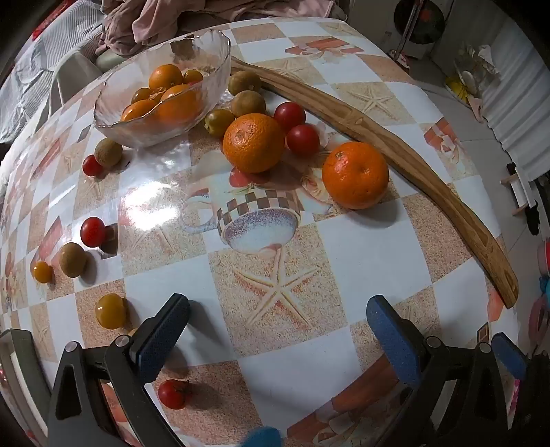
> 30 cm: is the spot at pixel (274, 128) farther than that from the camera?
no
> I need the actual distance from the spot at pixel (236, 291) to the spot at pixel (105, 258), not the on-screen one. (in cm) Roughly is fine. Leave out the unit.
10
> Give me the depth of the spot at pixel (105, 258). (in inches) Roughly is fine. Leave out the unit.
5
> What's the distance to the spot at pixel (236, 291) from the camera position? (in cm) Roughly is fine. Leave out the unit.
11
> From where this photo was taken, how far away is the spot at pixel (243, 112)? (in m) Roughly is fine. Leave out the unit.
0.13
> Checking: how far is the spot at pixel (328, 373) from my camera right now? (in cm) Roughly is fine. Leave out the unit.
10
